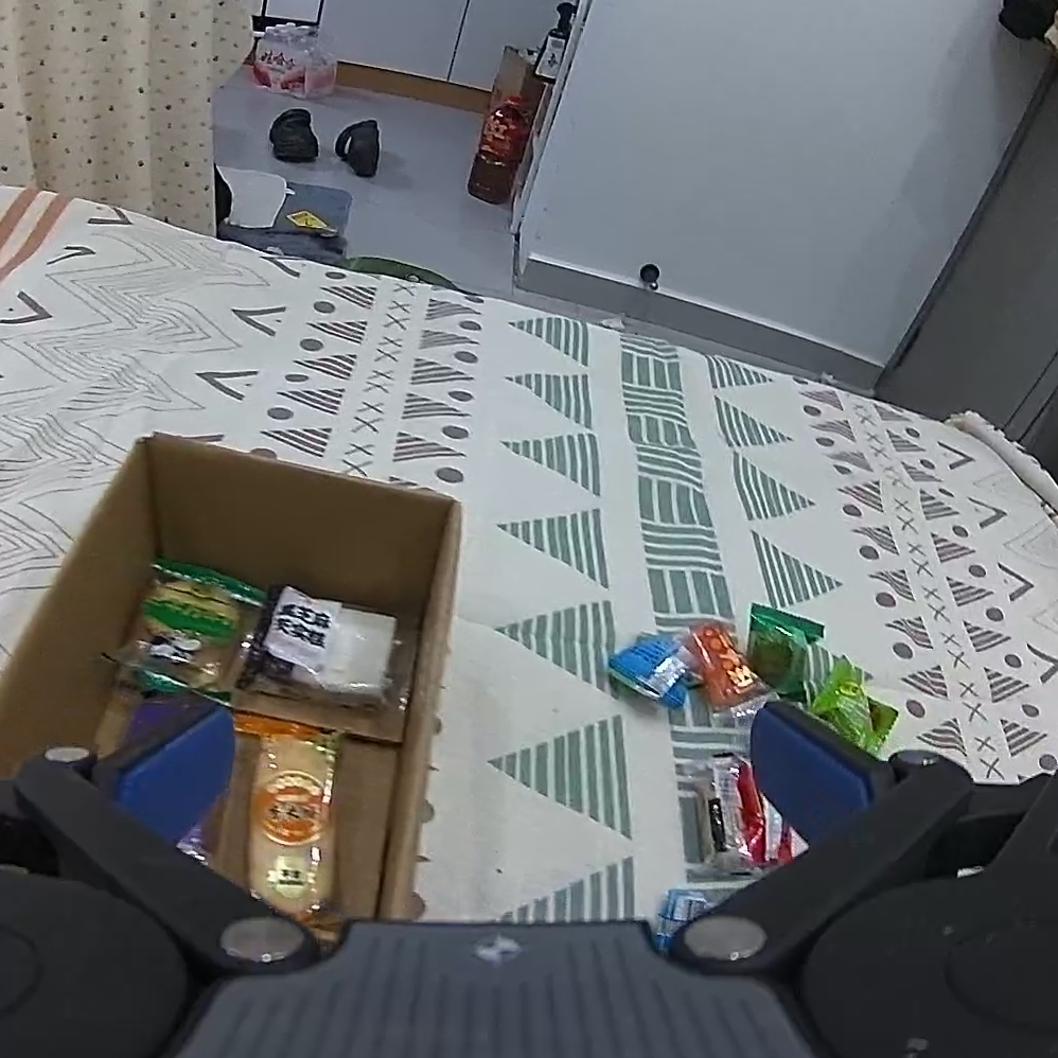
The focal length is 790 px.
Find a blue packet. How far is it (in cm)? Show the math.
Position in the image: (649, 666)
Endpoints: (620, 649), (695, 683)
Apparent size = sqrt((695 - 620)^2 + (683 - 649)^2) = 82 px
Actual size: about 4.5 cm
Depth = focal length * actual size / apparent size = 790 * 4.5 / 82 = 43.4 cm
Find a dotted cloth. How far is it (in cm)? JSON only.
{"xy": [50, 35], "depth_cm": 58.7}
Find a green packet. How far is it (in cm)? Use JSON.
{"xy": [193, 623], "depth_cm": 34.2}
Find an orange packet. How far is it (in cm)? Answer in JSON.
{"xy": [291, 814], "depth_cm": 28.6}
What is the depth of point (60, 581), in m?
0.268
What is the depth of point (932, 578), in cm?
55.6
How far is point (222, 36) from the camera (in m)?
0.786
